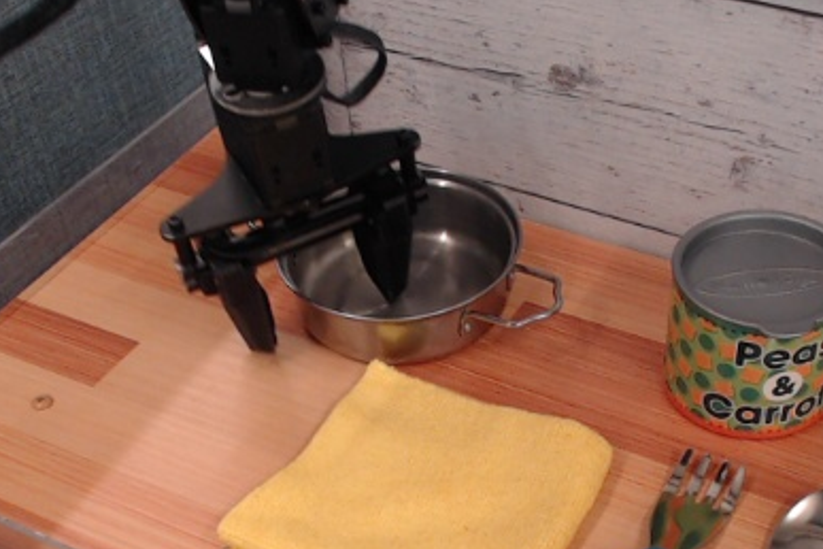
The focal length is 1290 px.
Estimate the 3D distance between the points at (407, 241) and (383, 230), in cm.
1.3
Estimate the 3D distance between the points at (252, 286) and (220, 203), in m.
0.032
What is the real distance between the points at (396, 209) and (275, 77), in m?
0.079
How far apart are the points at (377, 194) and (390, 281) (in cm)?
3.9
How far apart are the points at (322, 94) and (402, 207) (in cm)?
6.4
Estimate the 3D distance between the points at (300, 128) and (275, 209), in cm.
3.3
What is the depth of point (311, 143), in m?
0.455
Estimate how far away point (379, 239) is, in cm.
50.0
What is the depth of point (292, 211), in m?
0.469
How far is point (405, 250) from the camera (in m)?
0.507
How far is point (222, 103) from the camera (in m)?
0.433
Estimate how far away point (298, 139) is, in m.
0.452
